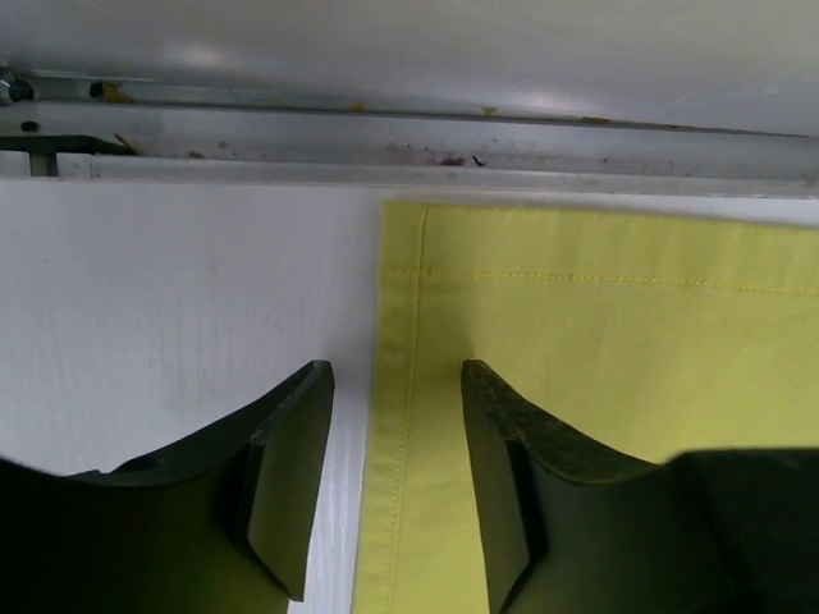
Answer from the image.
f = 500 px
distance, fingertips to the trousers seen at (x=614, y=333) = 0.07 m
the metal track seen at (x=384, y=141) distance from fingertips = 0.07 m
